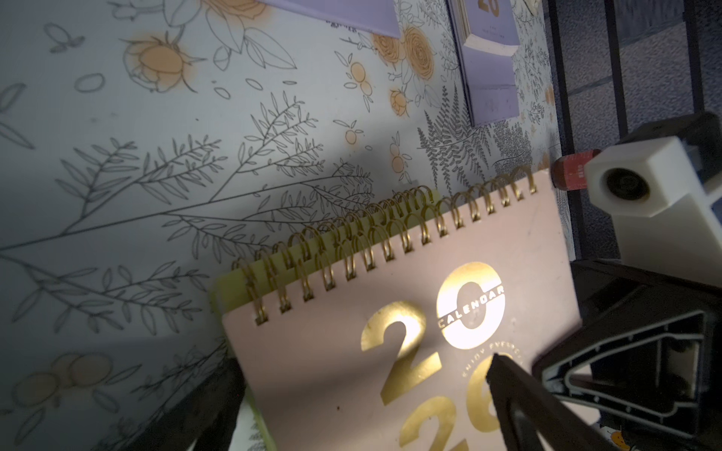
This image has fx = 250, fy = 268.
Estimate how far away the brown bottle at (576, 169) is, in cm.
41.7
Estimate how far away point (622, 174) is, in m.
0.134
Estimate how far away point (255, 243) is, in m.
0.114
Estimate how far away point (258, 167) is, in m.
0.117
